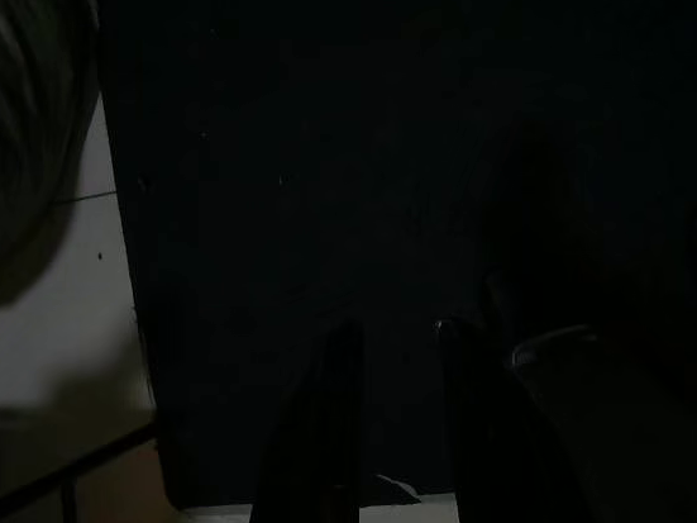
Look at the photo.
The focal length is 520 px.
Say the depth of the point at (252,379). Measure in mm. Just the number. 765
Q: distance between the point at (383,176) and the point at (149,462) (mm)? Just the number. 570
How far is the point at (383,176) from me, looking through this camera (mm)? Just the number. 694
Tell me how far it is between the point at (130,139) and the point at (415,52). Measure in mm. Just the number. 437
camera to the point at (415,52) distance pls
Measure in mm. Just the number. 677
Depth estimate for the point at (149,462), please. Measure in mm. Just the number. 807
